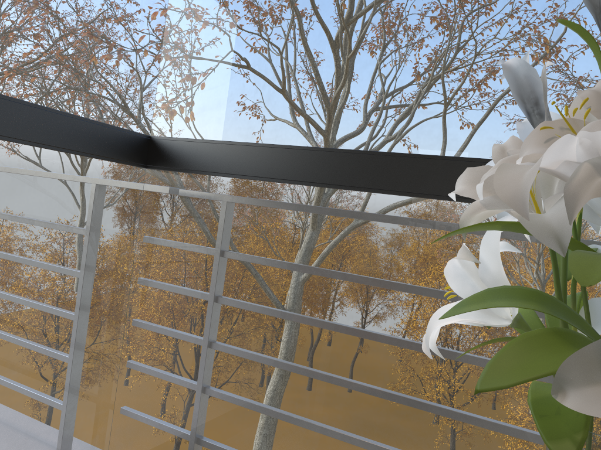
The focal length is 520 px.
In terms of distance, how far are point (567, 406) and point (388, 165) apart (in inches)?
31.4

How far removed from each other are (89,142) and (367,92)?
15458mm

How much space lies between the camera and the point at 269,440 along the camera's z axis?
44.7 ft

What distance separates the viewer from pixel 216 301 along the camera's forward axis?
242 inches

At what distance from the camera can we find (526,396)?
47.8 m

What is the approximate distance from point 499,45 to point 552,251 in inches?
113

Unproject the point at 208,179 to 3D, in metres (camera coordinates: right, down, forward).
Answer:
(-2.46, -1.09, 13.91)

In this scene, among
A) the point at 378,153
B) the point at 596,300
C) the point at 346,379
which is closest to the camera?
the point at 596,300

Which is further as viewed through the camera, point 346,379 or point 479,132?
point 346,379

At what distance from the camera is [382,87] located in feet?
50.6

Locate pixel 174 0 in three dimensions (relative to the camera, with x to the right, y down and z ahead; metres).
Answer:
(-0.98, -1.72, 4.06)

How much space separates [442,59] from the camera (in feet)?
46.2

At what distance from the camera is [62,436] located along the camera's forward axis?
5.59m

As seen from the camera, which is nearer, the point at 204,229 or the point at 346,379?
the point at 346,379

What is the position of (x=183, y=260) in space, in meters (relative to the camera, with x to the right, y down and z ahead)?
(-8.57, 2.99, 38.28)

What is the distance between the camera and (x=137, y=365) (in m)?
6.05

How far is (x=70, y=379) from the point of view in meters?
5.66

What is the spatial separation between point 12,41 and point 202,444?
21.3 metres

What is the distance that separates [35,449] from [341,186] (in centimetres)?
589

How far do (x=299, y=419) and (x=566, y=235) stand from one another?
206 inches

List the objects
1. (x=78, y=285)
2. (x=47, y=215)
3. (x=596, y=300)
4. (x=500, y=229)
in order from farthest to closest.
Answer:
(x=78, y=285), (x=47, y=215), (x=596, y=300), (x=500, y=229)

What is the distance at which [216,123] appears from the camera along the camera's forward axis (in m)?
3.99

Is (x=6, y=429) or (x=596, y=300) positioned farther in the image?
(x=6, y=429)
